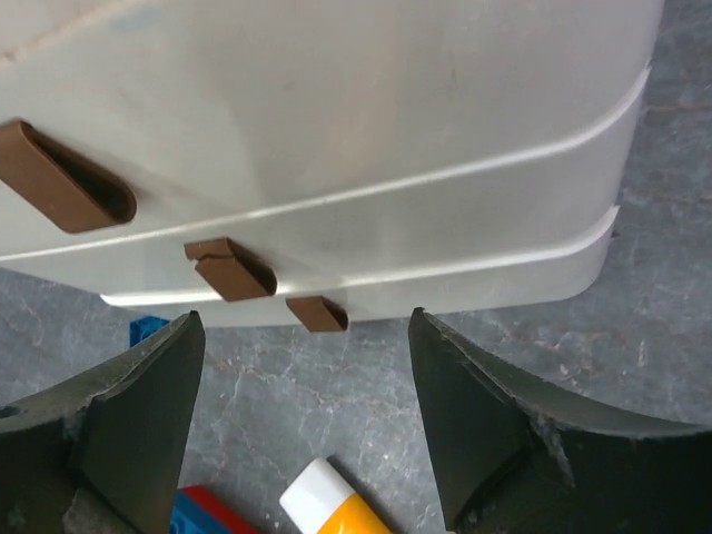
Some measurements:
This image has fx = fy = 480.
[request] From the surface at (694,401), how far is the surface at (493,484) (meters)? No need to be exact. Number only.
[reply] 0.19
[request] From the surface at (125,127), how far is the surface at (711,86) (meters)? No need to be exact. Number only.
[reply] 0.28
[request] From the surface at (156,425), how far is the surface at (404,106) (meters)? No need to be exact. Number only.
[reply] 0.09
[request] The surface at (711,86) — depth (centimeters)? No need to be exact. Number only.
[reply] 26
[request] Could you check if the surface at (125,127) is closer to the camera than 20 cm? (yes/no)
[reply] Yes
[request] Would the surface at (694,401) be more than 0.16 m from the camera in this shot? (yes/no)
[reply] Yes
